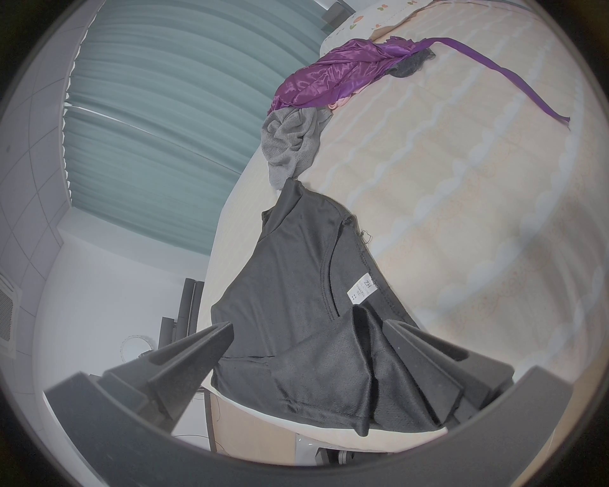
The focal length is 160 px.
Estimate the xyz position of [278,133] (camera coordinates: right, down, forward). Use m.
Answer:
(-0.055, -0.234, 0.305)

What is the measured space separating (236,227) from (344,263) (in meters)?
0.637

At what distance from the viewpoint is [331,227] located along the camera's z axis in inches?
8.35

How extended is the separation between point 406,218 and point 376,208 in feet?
0.127

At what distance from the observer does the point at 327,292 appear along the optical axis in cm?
18.5

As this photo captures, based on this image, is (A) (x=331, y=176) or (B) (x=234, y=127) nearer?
(A) (x=331, y=176)

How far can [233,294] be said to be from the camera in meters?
0.429

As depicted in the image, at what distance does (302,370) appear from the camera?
6.46 inches

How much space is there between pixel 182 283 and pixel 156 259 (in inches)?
20.93

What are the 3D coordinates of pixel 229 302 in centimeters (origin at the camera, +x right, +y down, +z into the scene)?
(-22.0, 17.3, 44.1)

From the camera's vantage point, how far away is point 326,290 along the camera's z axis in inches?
7.36

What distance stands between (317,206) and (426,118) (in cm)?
19.4

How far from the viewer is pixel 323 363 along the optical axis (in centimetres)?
14.9

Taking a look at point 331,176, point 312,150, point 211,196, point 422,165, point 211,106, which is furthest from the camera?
point 211,196

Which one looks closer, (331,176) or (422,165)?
(422,165)

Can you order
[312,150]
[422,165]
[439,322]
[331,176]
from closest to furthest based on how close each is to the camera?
[439,322] → [422,165] → [331,176] → [312,150]

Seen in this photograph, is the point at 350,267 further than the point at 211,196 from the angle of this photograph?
No

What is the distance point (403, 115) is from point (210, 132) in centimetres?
171.2

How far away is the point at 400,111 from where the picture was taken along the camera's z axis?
17.6cm

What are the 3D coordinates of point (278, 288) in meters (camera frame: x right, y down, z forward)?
(-0.042, 0.074, 0.265)

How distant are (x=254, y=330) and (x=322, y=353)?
179mm

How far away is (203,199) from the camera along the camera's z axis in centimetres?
178.8

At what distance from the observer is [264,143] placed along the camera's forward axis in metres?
0.337
